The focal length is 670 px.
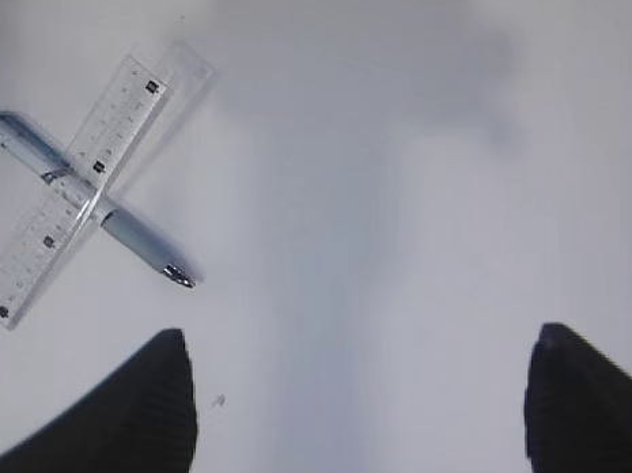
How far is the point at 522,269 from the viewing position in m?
0.316

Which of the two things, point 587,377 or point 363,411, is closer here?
point 587,377

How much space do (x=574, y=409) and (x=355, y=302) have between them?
0.784 feet

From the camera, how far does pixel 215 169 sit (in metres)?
0.342

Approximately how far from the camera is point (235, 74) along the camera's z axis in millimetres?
336

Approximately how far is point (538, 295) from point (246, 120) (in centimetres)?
16.8

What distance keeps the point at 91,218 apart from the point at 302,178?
0.364 ft

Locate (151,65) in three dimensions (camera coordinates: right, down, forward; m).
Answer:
(-0.084, -0.087, 0.344)

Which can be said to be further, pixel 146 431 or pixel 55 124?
pixel 55 124

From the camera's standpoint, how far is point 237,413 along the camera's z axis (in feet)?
1.153

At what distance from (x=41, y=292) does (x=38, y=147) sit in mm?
77

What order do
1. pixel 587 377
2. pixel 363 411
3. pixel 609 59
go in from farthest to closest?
pixel 363 411 > pixel 609 59 > pixel 587 377

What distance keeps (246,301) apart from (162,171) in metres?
0.079

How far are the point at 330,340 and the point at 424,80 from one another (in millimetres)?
137

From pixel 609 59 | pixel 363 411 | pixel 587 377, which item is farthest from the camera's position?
pixel 363 411

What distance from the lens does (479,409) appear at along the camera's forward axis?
32.7 centimetres

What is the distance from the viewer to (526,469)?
325mm

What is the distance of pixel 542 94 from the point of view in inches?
12.08

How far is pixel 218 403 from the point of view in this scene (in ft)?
1.158

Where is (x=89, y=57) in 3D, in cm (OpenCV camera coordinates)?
(-11.6, -9.2, 35.0)

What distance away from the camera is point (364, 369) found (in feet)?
1.102

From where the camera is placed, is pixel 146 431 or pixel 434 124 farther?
pixel 434 124

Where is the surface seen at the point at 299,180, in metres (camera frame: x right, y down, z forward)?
(-0.008, -0.028, 0.334)
